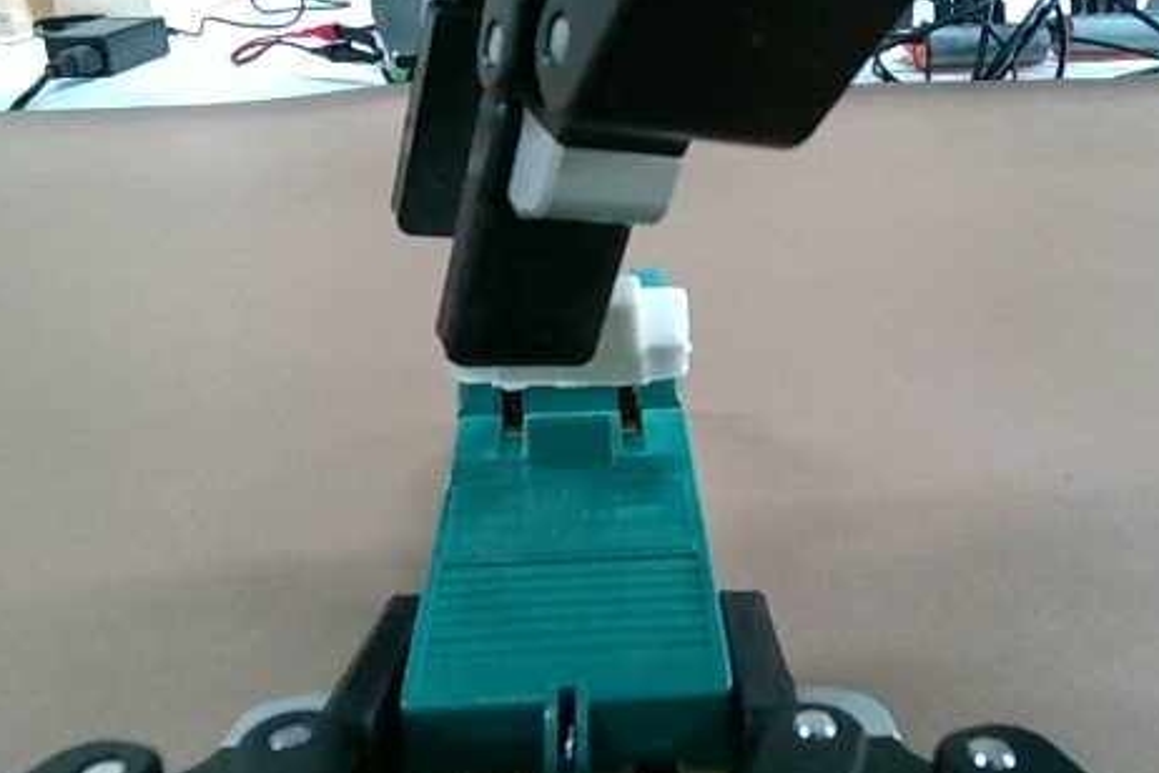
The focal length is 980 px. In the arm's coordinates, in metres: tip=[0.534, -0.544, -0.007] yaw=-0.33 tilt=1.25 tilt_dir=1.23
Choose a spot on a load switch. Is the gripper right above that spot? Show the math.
Load switch: pixel (568, 570)
Spot straight below the gripper: (579, 647)
Error right in the picture ≈ 0.000 m
Error up in the picture ≈ -0.015 m (measured parallel to the ground, though from here the point appears above the landing spot)
Picture right, in the arm's axes = (cos(yaw), sin(yaw)) = (cos(-0.33), sin(-0.33)) = (0.946, -0.324)
Picture up, in the arm's axes = (-sin(yaw), cos(yaw)) = (0.324, 0.946)
Move = error right × picture right + error up × picture up = 0.000 × (0.946, -0.324) + (-0.015) × (0.324, 0.946) = (-0.005, -0.014) m
Goal = tip + move = (0.534, -0.544) + (-0.005, -0.014) = (0.529, -0.558) m
Length of the move = √((-0.005)² + (-0.014)²) = 0.015 m
Lined up (within 0.02 m)? 0.015 < 0.02, so yes
